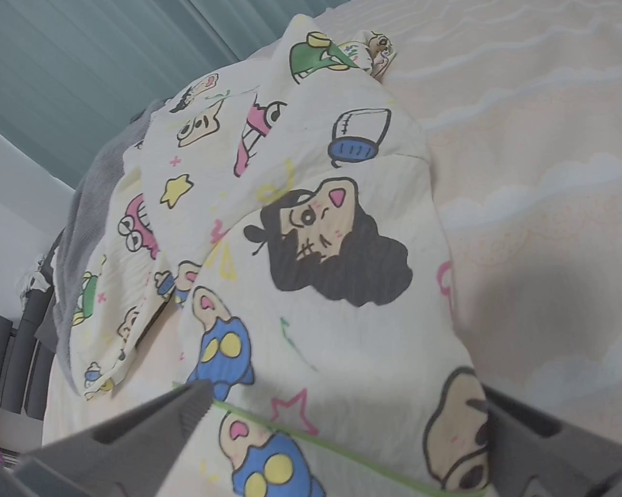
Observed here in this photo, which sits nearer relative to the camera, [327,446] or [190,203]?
[327,446]

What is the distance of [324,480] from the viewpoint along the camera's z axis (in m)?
0.069

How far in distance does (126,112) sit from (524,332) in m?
1.770

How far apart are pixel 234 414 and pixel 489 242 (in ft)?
0.431

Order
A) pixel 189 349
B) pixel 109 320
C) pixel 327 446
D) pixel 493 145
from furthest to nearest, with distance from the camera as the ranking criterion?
pixel 109 320 → pixel 189 349 → pixel 493 145 → pixel 327 446

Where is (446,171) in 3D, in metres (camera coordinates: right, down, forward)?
(0.067, -0.039, 0.111)

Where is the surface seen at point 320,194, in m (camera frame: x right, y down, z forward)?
(0.004, -0.020, 0.091)

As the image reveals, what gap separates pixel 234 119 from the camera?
0.133 metres

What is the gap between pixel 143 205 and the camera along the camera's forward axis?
155 mm

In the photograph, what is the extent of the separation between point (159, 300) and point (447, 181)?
0.194m

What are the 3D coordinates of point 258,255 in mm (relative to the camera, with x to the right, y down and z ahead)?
(-20, 3, 94)

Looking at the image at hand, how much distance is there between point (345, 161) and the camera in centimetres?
9.3

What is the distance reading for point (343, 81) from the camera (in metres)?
0.109

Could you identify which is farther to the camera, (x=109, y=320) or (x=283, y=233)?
(x=109, y=320)

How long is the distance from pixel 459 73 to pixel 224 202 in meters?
0.186

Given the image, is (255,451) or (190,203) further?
(190,203)

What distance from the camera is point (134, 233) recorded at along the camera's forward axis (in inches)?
6.02

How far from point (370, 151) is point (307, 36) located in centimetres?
9.4

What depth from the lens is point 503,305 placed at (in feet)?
0.234

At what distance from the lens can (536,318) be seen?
0.063m

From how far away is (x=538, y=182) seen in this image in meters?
0.082

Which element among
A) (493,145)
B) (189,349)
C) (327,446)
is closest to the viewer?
(327,446)
